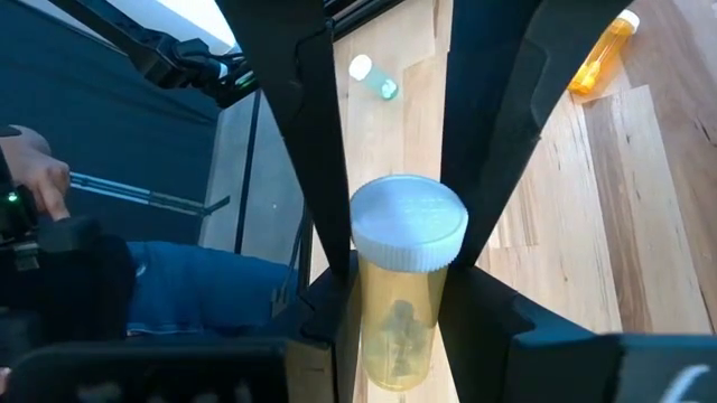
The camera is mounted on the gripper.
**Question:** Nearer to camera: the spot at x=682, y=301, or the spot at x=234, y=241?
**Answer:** Between the spot at x=682, y=301 and the spot at x=234, y=241, the one that comes first in depth is the spot at x=682, y=301.

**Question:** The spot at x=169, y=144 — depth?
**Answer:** The spot at x=169, y=144 lies at roughly 2220 mm from the camera.

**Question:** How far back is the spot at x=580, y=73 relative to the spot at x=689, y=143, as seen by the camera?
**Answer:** The depth of the spot at x=580, y=73 exceeds that of the spot at x=689, y=143 by 45 mm.

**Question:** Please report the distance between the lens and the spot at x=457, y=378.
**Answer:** By my estimate, the spot at x=457, y=378 is 83 mm from the camera.

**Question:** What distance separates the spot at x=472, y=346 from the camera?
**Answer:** The z-distance from the camera to the spot at x=472, y=346 is 73 mm.

